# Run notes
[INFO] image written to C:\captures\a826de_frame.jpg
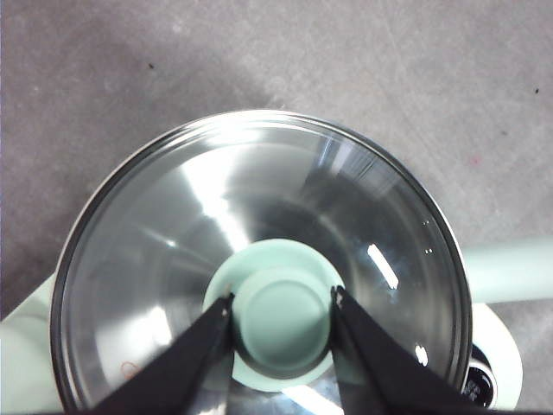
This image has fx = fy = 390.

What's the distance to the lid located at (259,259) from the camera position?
Estimated at 11.8 cm.

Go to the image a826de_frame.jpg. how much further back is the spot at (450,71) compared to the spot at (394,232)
By about 17.0 cm.

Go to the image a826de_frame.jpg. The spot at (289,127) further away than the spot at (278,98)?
No

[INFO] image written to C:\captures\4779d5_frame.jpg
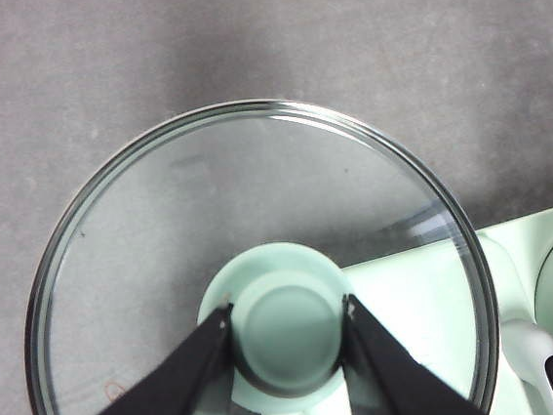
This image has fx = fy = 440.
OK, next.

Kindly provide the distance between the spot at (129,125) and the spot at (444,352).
Around 30.7 cm, point to point.

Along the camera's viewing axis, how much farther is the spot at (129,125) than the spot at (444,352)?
About 12.5 cm further away.

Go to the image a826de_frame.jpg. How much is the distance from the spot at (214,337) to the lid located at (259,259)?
It comes to 3.0 cm.

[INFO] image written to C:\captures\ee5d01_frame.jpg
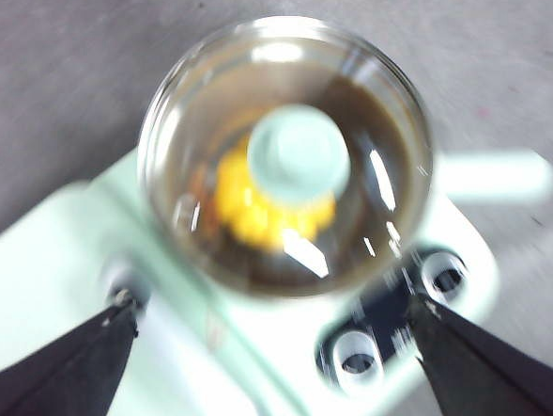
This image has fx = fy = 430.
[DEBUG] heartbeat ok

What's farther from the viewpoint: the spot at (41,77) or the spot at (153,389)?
The spot at (41,77) is further away.

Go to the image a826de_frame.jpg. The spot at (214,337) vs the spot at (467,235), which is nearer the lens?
Pretty sure it's the spot at (214,337).

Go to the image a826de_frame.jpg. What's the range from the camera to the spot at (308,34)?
Around 33.0 cm.

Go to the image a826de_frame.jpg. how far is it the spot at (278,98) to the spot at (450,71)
Straight line: 15.0 cm.

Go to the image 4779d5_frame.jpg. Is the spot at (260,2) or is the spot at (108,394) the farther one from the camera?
The spot at (260,2) is more distant.

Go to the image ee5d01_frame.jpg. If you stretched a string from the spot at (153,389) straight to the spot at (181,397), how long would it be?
Close to 1.8 cm.

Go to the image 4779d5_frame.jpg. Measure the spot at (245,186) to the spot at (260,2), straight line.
Best guess: 18.2 cm.

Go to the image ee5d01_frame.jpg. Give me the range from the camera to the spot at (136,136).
Looks like 37.0 cm.

